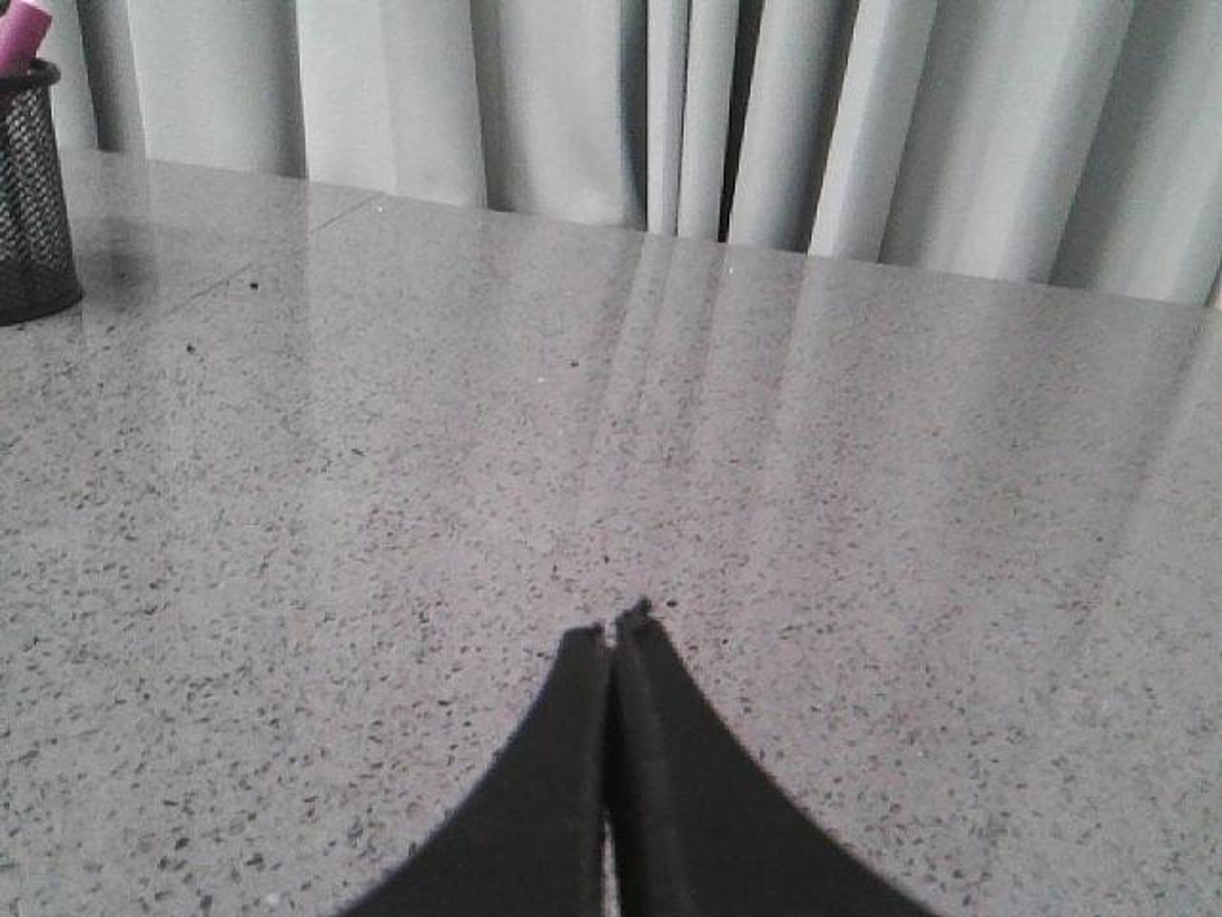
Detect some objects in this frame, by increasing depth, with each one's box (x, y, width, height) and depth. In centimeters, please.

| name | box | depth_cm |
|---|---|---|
| pink marker | [0, 0, 52, 76] | 38.4 |
| black mesh pen holder | [0, 59, 82, 266] | 39.4 |
| white curtain | [44, 0, 1178, 304] | 60.6 |

